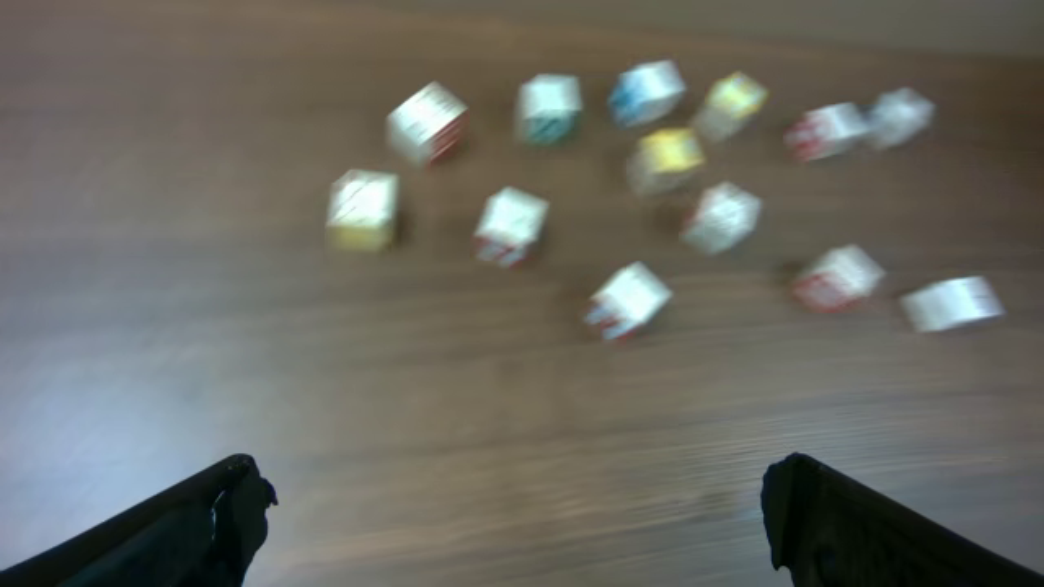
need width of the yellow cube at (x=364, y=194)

3.6 centimeters

